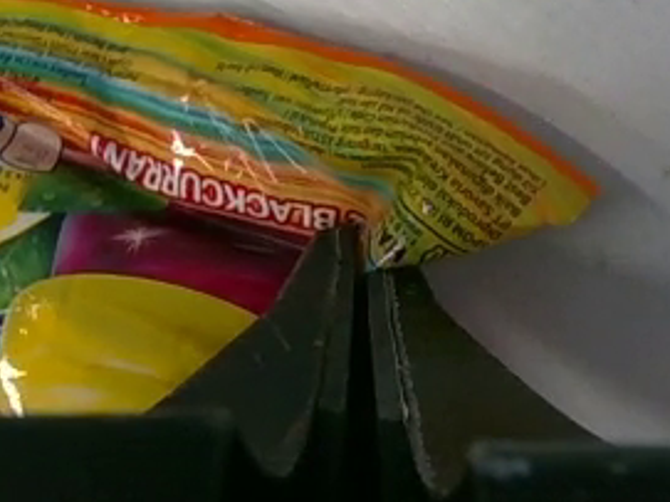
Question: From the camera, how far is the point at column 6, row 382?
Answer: 154 mm.

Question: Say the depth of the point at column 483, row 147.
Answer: 130 mm.

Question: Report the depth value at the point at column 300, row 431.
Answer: 76 mm.

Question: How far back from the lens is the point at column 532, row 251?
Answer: 146 mm.

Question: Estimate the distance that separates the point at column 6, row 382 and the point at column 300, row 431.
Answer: 91 mm.

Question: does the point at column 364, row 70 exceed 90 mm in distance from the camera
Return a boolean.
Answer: True

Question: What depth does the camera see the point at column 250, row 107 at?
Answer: 142 mm.

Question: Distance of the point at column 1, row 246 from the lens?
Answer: 157 mm.

